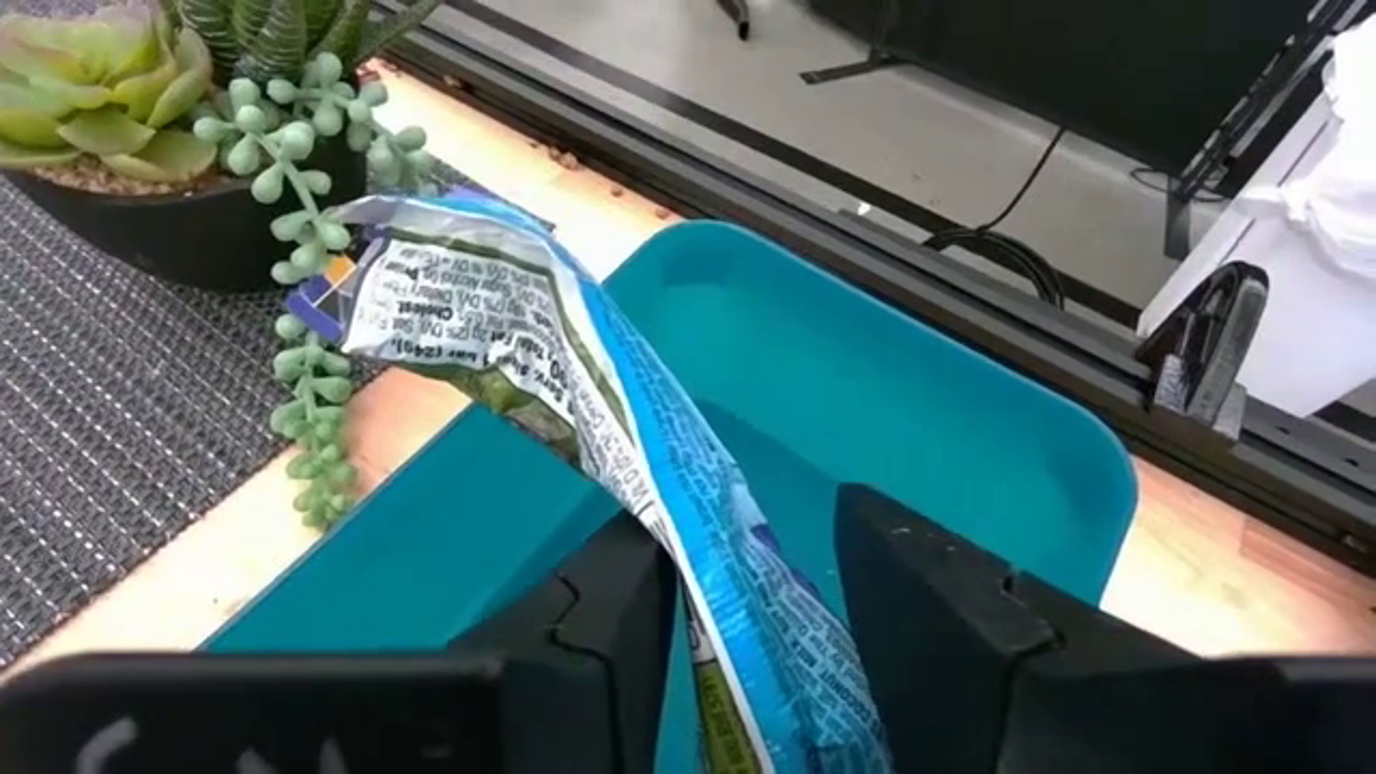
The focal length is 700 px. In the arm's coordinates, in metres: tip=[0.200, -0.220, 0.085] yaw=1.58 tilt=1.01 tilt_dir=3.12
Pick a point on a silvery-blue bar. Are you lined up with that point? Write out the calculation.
Silvery-blue bar: at (581, 409)
Going straight down, the gripper lands at: (715, 671)
Offset right in the picture ≈ -0.026 m
Offset up in the picture ≈ 0.002 m
Picture right, in the arm's axes = (cos(yaw), sin(yaw)) = (cos(1.58), sin(1.58)) = (-0.009, 1.000)
Picture up, in the arm's axes = (-sin(yaw), cos(yaw)) = (-1.000, -0.009)
Move = offset right × picture right + offset up × picture up = -0.026 × (-0.009, 1.000) + 0.002 × (-1.000, -0.009) = (-0.002, -0.026) m
New position = tip + move = (0.200, -0.220) + (-0.002, -0.026) = (0.198, -0.246) m
Distance to move = √((-0.002)² + (-0.026)²) = 0.026 m
Lined up (within 0.02 m)? 0.026 ≥ 0.02, so no
